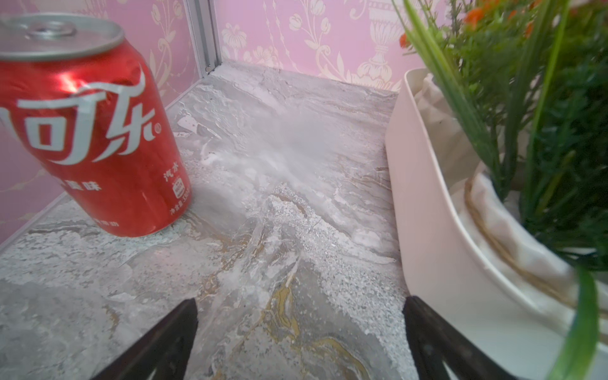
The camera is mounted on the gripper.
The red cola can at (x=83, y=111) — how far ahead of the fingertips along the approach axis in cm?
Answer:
3.2 cm.
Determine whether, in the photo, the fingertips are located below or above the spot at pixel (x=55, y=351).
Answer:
Above.
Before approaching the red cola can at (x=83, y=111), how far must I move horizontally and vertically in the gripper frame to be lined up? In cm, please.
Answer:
9.3 cm to the left, 7.4 cm up.
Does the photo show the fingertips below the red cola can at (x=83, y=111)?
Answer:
Yes.
